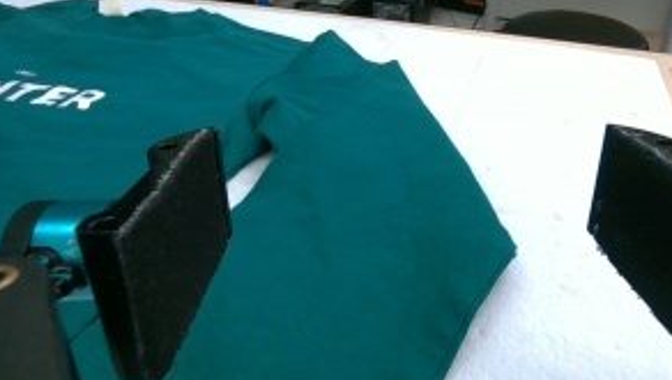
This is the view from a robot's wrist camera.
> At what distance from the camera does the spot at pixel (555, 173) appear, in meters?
0.239 meters or so.
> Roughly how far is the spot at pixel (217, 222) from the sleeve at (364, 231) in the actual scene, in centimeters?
The distance is about 10.6 centimeters.
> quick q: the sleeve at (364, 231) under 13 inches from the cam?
Yes
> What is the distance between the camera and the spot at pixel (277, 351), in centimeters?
Roughly 15.8 centimeters.
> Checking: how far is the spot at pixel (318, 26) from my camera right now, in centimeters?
It's roughly 43.3 centimeters from the lens.
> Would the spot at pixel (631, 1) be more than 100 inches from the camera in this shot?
No
